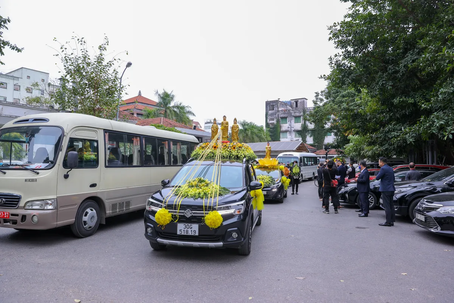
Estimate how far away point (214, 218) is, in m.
4.977
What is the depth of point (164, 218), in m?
5.102
